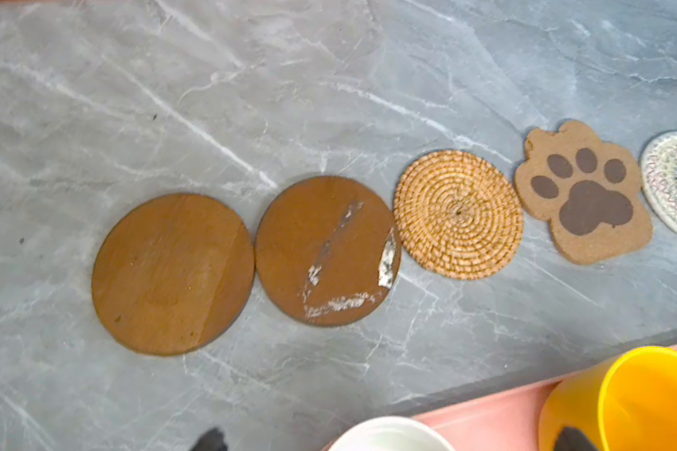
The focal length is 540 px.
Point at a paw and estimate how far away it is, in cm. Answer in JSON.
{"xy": [579, 173], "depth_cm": 46.4}
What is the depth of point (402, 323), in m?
0.39
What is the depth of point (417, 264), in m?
0.41
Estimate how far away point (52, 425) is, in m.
0.34
